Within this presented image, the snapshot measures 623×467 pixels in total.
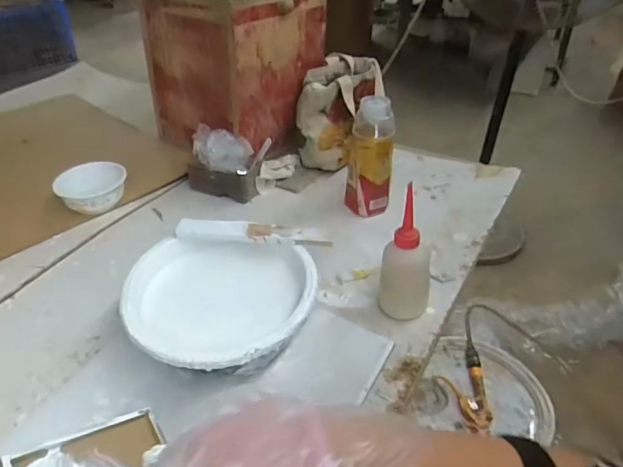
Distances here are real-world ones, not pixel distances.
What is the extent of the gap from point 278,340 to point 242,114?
47.8 cm

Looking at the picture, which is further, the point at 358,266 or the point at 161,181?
the point at 161,181

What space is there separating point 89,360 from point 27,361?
0.248 feet

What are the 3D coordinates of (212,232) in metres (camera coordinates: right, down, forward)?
(-0.126, -0.001, 0.592)

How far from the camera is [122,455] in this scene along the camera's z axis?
13.02 inches

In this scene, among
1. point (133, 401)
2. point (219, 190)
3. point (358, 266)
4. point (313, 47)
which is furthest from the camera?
point (313, 47)

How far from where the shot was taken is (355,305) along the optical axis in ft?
2.021

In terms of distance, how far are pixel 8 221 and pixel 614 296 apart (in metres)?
1.493

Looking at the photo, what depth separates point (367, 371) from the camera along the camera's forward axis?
21.09 inches

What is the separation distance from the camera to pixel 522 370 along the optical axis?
982 mm

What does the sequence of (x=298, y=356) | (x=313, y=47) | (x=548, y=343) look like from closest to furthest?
(x=298, y=356)
(x=313, y=47)
(x=548, y=343)

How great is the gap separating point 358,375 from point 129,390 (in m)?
0.256

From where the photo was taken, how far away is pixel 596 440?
121.8 cm

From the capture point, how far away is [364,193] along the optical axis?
0.762 meters

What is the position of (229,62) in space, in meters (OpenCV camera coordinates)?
(-0.136, -0.283, 0.768)

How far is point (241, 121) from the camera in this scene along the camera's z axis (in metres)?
0.822

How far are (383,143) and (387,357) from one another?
0.325m

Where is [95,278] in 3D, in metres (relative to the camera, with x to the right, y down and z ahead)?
(-0.306, 0.064, 0.646)

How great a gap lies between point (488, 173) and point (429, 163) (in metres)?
0.116

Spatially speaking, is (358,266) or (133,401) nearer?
(133,401)

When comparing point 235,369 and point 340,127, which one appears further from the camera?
point 340,127

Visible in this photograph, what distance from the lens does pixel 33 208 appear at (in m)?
0.789

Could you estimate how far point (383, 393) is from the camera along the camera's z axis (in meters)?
0.518
